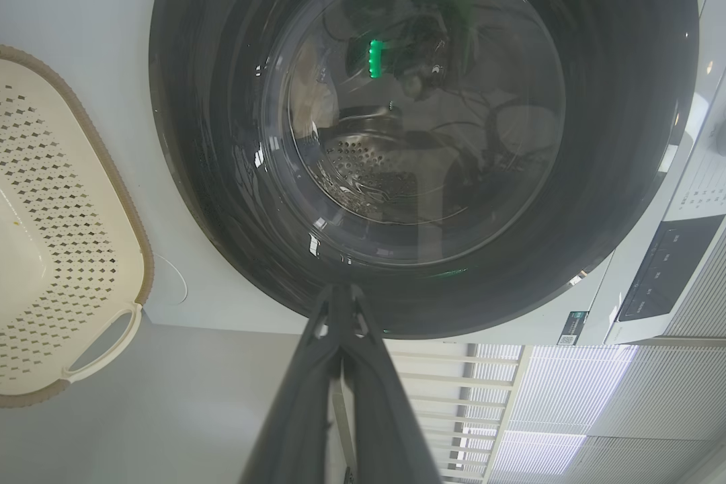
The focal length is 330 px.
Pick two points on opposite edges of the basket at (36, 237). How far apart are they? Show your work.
Real size ≈ 30.8 cm
Edge pixels: (36, 60), (36, 402)
Size in the image = 402 − 60 = 342 px
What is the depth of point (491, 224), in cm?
34.7
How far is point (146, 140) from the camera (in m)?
0.371
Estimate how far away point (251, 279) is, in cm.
39.5
